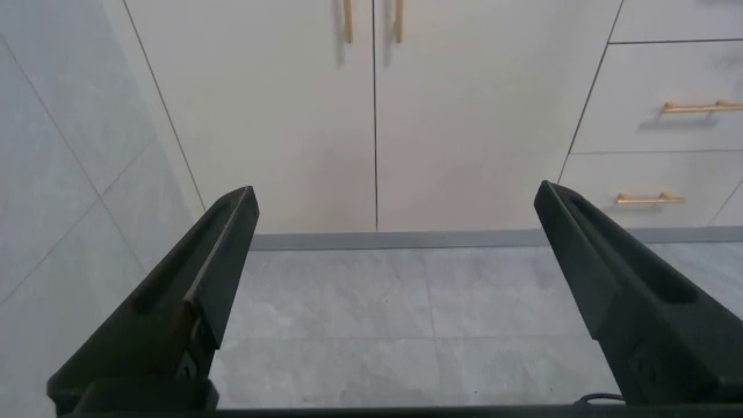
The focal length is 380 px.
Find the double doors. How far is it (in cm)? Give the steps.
Position in the image: (372, 117)
Edge pixels: (171, 116), (579, 116)
Apparent size = 579 − 171 = 408 px
Actual size ≈ 81.3 cm
Depth = focal length × actual size ÷ apparent size = 380 × 81.3 ÷ 408 = 75.7 cm
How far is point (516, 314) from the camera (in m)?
0.889
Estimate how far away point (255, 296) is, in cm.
94.1
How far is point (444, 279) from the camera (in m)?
0.984
